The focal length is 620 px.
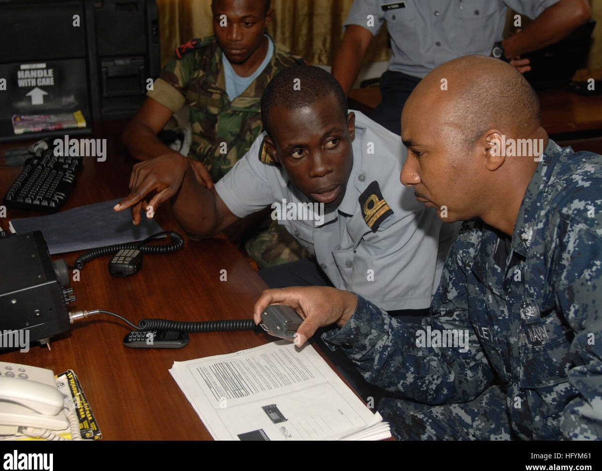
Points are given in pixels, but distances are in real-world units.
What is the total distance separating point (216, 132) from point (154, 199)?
0.87m

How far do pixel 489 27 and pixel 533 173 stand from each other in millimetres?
1723

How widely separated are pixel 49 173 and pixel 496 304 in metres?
1.30

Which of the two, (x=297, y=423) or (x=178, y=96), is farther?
(x=178, y=96)

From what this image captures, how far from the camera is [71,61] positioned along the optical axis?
7.21ft

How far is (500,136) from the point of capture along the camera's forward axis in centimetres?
99

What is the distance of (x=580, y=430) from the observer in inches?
33.5

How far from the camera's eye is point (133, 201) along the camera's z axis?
138 centimetres

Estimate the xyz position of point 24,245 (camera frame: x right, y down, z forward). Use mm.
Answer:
(-544, 19, 1212)

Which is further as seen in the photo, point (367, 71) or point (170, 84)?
point (367, 71)

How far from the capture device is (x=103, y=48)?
221cm

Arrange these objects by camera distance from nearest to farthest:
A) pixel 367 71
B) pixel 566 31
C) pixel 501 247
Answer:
pixel 501 247, pixel 566 31, pixel 367 71

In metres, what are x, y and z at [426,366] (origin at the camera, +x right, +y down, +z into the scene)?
(0.25, 0.26, 1.22)

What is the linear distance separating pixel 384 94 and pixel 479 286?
164 centimetres

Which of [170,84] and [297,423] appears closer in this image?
[297,423]

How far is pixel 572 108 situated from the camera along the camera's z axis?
9.00ft

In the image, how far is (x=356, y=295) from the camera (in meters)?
1.21

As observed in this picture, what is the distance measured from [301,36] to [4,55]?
1925mm

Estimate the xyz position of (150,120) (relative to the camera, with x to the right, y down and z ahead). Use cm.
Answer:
(-53, -41, 216)

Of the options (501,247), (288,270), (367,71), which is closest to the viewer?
(501,247)

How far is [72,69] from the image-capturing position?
7.24 ft

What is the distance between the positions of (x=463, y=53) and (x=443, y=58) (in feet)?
0.35

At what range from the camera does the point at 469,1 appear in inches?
98.1
